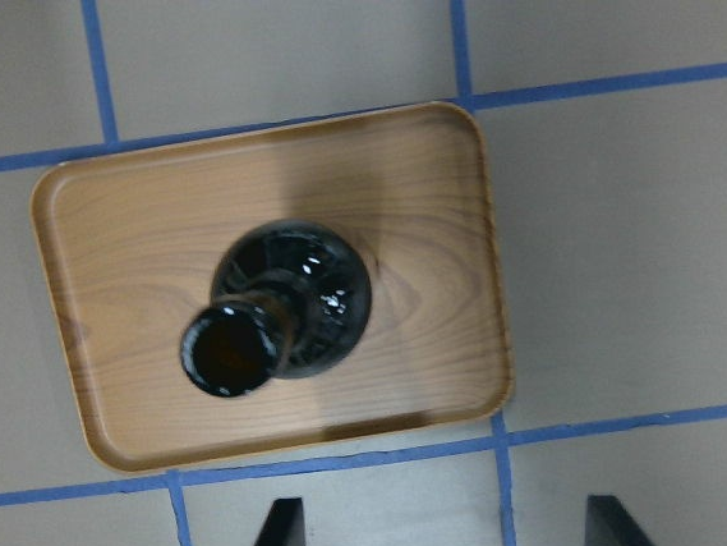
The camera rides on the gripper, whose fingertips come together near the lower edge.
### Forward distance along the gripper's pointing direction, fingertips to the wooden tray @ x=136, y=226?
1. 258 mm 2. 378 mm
1

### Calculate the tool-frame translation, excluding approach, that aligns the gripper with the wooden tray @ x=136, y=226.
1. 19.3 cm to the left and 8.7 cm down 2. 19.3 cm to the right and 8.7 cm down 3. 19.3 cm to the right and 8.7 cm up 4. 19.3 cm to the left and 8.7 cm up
4

